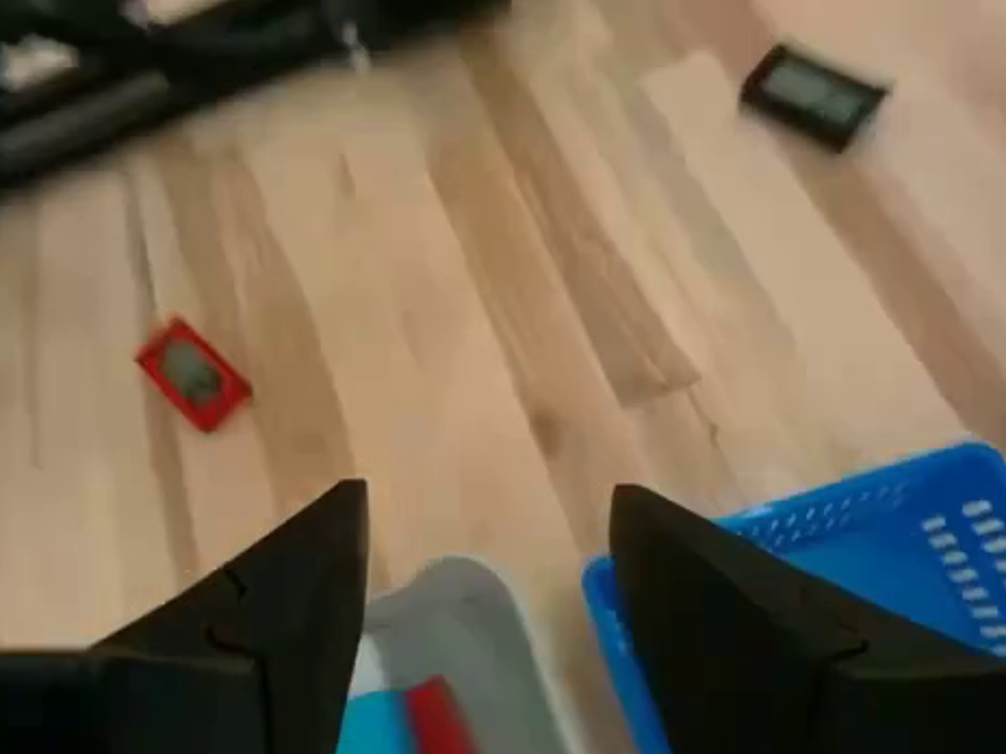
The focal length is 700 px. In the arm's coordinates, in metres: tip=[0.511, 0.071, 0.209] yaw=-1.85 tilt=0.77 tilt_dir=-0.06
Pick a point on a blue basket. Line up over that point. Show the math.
Blue basket: pixel (924, 531)
Going straight down, the gripper lands at: (556, 621)
Error right in the picture ≈ 0.152 m
Error up in the picture ≈ 0.032 m
Picture right, in the arm's axes = (cos(yaw), sin(yaw)) = (cos(-1.85), sin(-1.85)) = (-0.276, -0.961)
Picture up, in the arm's axes = (-sin(yaw), cos(yaw)) = (0.961, -0.276)
Move = error right * picture right + error up * picture up = 0.152 * (-0.276, -0.961) + 0.032 * (0.961, -0.276) = (-0.011, -0.155) m
Target = tip + move = (0.511, 0.071) + (-0.011, -0.155) = (0.500, -0.084) m
Distance to move = sqrt((-0.011)^2 + (-0.155)^2) = 0.155 m
Lined up before the move (within 0.02 m)? 0.155 >= 0.02, so no
